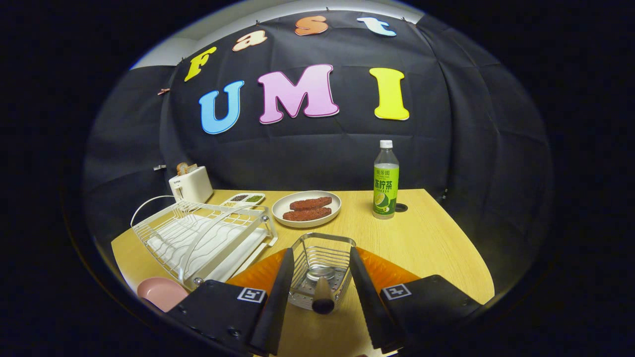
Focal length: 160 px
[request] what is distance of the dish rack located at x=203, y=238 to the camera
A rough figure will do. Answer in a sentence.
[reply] In this image, the depth of the dish rack located at x=203, y=238 is roughly 324 mm.
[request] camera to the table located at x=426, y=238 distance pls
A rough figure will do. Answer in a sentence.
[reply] The image puts the table located at x=426, y=238 at a depth of 278 mm.
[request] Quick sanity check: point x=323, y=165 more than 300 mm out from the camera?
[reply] yes
